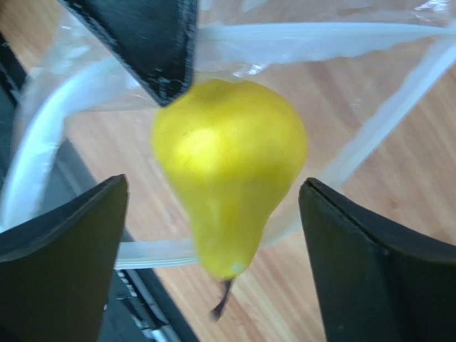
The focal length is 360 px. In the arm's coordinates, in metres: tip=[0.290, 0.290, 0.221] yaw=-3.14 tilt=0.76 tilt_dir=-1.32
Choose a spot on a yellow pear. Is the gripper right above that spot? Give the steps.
Yellow pear: at (229, 168)
Where the gripper would land: (211, 183)
Offset right in the picture ≈ 0.007 m
Offset up in the picture ≈ 0.006 m
Picture right, in the arm's axes = (cos(yaw), sin(yaw)) = (cos(-3.14), sin(-3.14)) = (-1.000, -0.002)
Picture up, in the arm's axes = (-sin(yaw), cos(yaw)) = (0.002, -1.000)
Move = offset right × picture right + offset up × picture up = 0.007 × (-1.000, -0.002) + 0.006 × (0.002, -1.000) = (-0.007, -0.006) m
Goal = tip + move = (0.290, 0.290) + (-0.007, -0.006) = (0.283, 0.284) m
Distance to move = √((-0.007)² + (-0.006)²) = 0.009 m
Lined up (within 0.02 m)? 0.009 < 0.02, so yes
